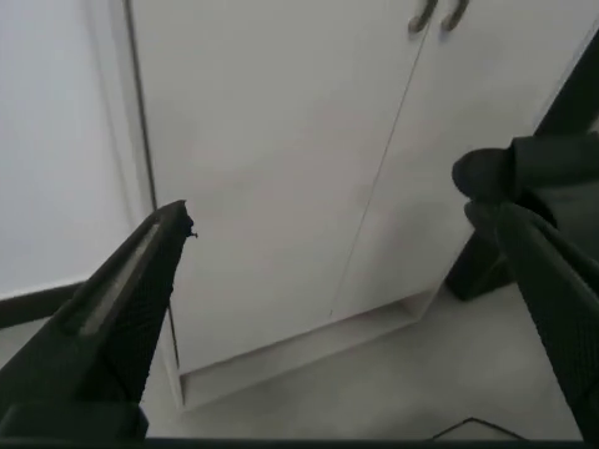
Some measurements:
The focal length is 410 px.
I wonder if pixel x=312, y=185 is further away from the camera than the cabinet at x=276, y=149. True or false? true
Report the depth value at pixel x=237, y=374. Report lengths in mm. 748 millimetres
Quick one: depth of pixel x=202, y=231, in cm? 42.3 centimetres
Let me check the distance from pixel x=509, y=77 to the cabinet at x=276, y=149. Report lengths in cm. 33.1 centimetres
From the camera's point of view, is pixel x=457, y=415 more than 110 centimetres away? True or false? false
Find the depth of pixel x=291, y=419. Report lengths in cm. 72.7 centimetres
